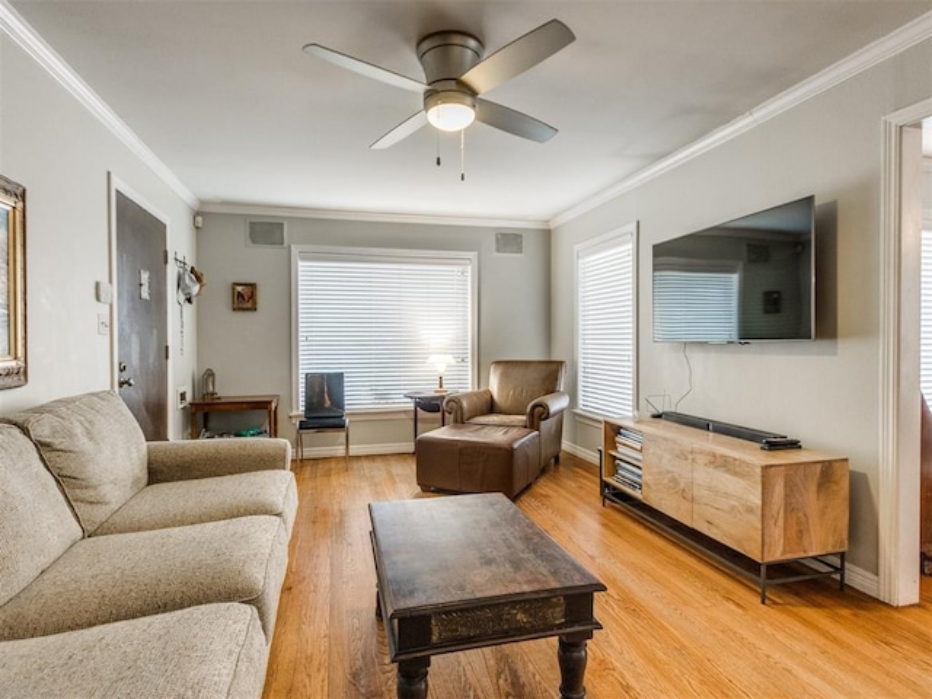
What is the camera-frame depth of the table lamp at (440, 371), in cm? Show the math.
Opposite edges: (443, 353), (435, 392)
Actual size parallel to the image plane ~ 38.3 cm
Apparent size = sqrt((443 - 435)**2 + (392 - 353)**2) = 40 px
Focal length ~ 520 px
Distance from the camera = focal length * actual size / apparent size = 520 * 38.3 / 40 = 497.9 cm
